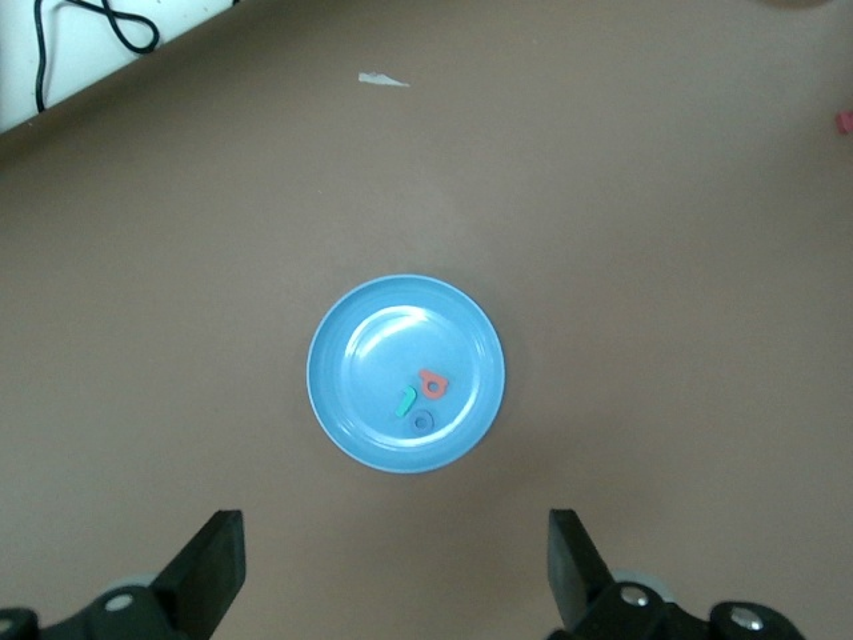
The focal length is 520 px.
### In this image, is the blue plate @ <404, 356> narrower than 6 in?
no

### how far away is the blue plate @ <404, 356> from the camera in this shot
Roughly is fine. Use a full sentence.
The depth at the blue plate @ <404, 356> is 21 in.

